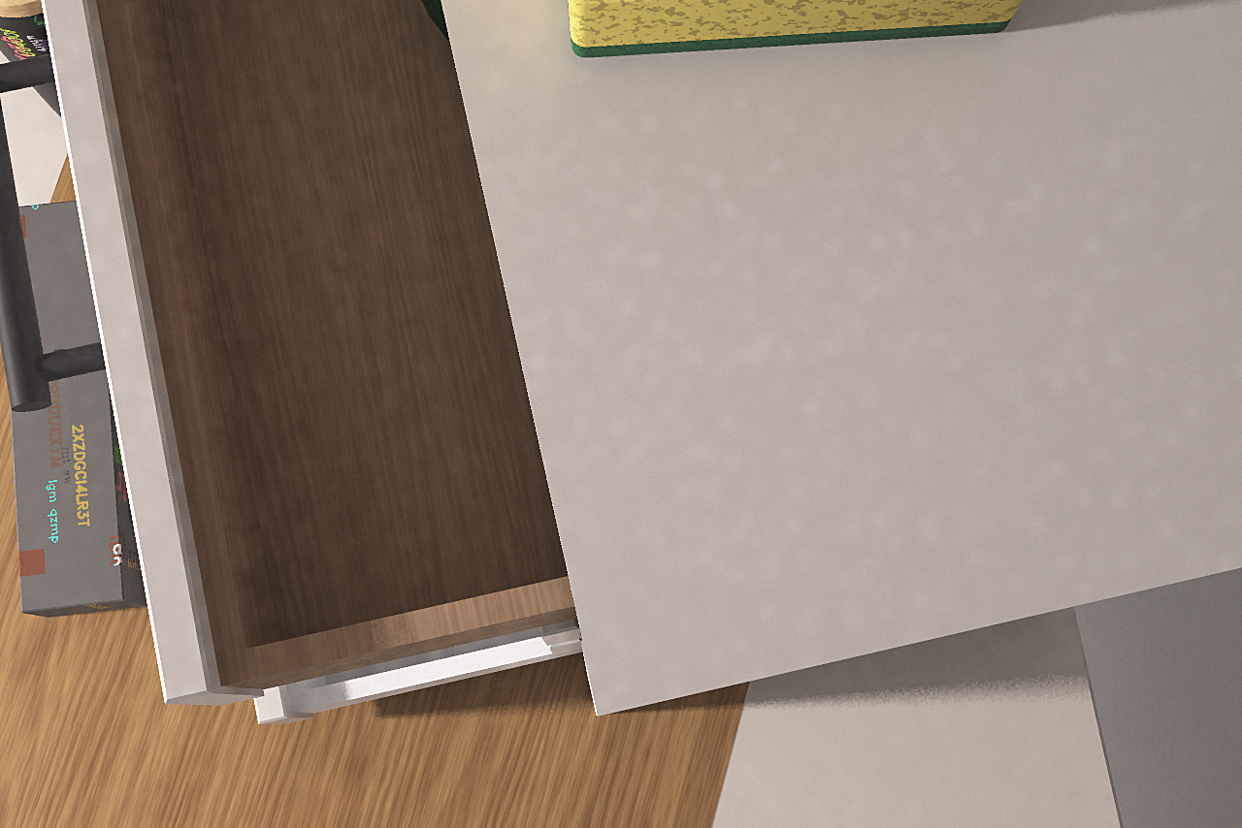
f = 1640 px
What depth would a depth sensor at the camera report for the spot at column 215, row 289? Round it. Around 0.50 m.
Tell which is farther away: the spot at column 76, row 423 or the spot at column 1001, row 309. The spot at column 76, row 423 lies farther out.
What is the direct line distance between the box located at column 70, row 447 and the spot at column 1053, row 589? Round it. Around 0.49 m.
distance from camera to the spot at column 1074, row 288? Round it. Depth: 0.41 m.
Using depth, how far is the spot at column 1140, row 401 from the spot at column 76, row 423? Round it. Looks like 0.50 m.
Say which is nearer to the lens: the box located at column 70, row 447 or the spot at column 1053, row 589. The spot at column 1053, row 589, it seems.
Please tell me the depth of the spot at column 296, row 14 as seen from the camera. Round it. Estimated at 0.51 m.
